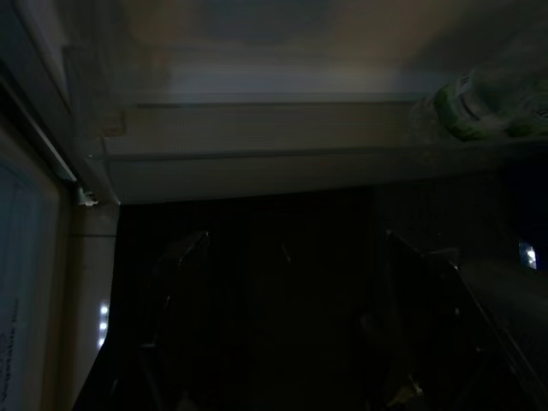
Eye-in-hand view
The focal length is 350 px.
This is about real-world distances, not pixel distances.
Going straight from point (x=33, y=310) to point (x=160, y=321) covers 19 inches.
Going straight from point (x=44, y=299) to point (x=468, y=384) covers 21 inches.
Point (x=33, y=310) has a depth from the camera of 17 inches.
